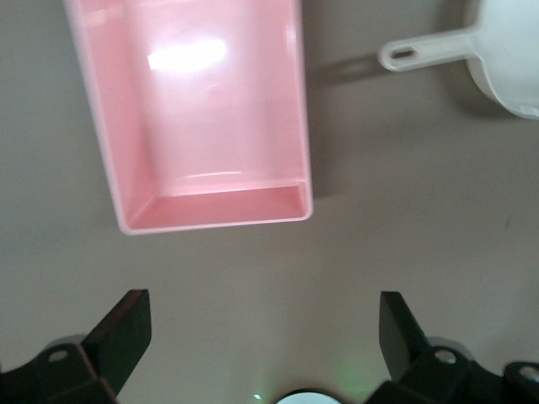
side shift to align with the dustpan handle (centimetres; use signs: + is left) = -20.8
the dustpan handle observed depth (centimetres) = 47.7
